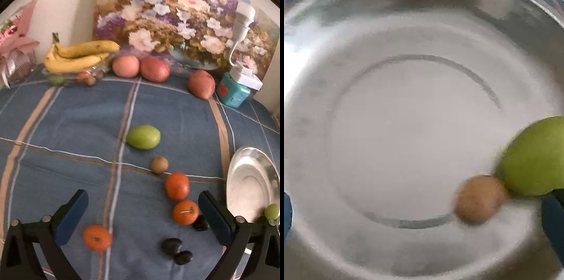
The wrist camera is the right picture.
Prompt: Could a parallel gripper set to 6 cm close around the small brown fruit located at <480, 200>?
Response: yep

